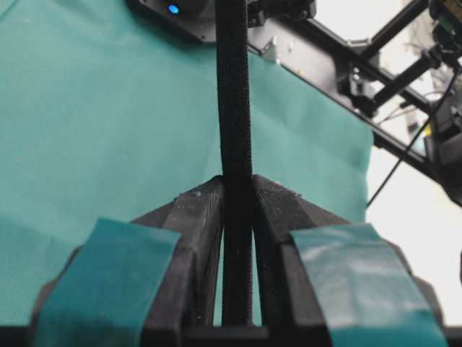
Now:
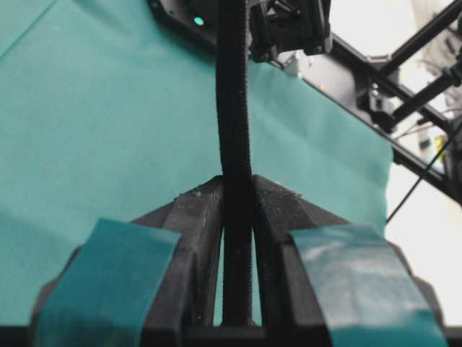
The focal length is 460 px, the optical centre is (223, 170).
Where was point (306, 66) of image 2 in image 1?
[285, 52]
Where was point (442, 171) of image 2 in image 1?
[424, 153]
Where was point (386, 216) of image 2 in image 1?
[367, 200]
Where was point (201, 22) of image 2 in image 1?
[176, 10]
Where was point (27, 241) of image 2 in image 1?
[0, 238]
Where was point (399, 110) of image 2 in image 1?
[380, 93]
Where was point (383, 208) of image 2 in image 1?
[364, 193]
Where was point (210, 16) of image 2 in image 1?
[186, 4]
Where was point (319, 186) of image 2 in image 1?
[299, 172]
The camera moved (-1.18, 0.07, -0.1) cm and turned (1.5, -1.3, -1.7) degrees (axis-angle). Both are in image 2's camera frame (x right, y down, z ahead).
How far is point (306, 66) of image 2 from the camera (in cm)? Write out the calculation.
Same point in image 1: (285, 52)
Lens distortion: small
With the camera's turn undone = (285, 52) rotated by (-1.5, 1.3, 1.7) degrees = (299, 66)
Shift in x = 299 - 306 = -7 px, too small to triangulate
Depth by eye: about 79.0 cm
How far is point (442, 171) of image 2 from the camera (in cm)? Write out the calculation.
Same point in image 1: (424, 153)
Lens distortion: small
With the camera's turn undone = (424, 153) rotated by (-1.5, 1.3, 1.7) degrees = (437, 171)
Shift in x = 437 - 442 = -5 px, too small to triangulate
Depth by eye: about 84.9 cm
